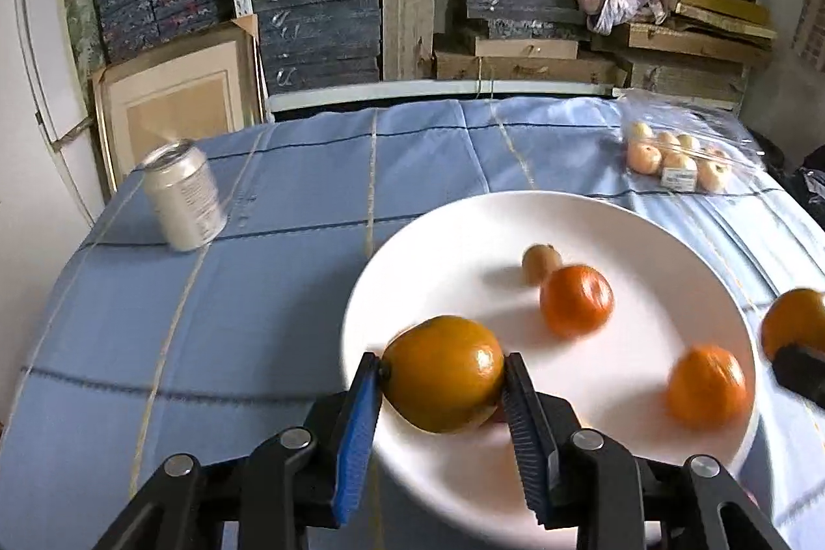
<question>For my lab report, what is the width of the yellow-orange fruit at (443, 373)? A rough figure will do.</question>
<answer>0.04m</answer>
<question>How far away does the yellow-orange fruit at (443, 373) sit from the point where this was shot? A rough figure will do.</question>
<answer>0.11m</answer>
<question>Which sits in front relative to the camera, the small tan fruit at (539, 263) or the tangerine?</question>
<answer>The tangerine</answer>
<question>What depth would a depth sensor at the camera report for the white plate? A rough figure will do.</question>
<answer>0.29m</answer>
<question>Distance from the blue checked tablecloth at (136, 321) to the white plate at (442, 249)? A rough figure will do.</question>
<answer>0.26m</answer>
